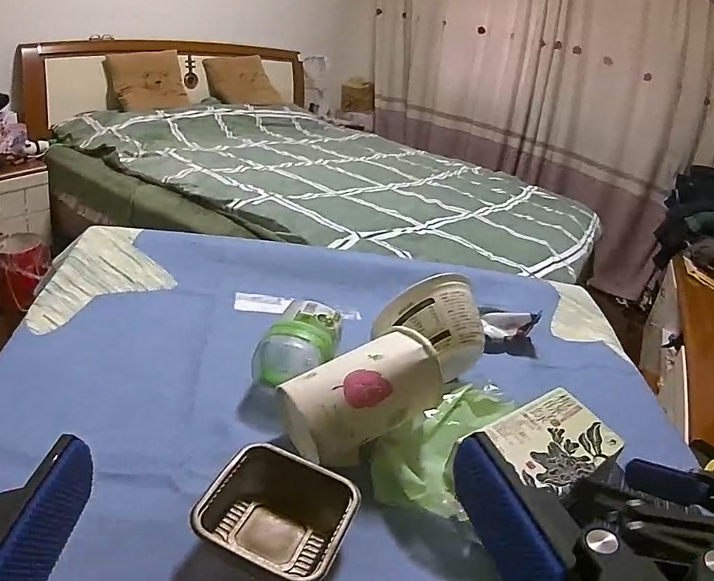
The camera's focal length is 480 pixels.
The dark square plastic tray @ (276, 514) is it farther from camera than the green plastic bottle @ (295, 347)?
no

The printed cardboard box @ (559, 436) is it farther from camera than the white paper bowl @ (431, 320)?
no

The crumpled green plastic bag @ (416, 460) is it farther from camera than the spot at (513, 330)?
no

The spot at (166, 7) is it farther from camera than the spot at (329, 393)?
yes

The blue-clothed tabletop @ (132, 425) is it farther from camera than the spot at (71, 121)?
no

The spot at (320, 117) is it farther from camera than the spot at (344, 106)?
no

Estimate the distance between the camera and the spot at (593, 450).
0.28 meters

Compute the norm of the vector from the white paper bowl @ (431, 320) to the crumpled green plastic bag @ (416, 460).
0.10 meters

